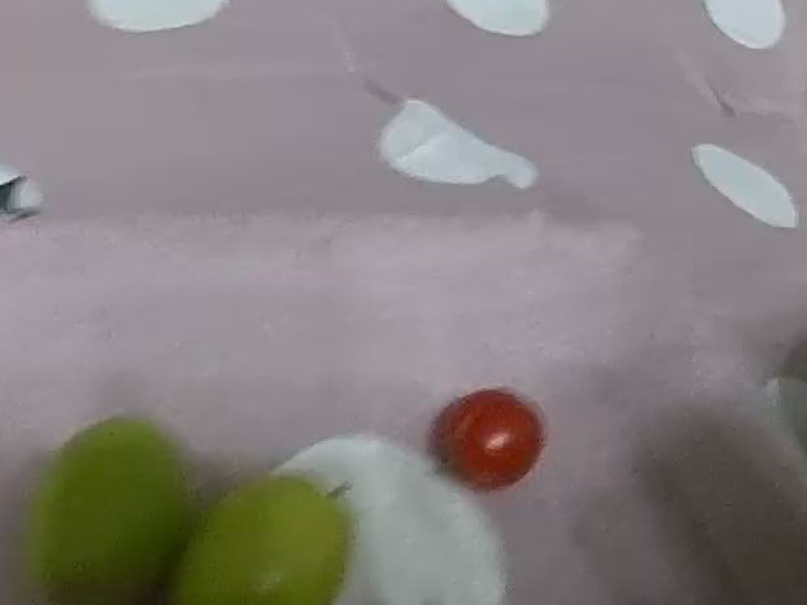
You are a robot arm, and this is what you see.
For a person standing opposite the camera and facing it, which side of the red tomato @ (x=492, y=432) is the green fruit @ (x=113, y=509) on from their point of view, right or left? right
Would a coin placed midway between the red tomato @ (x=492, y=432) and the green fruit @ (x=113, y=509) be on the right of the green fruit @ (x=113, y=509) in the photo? yes
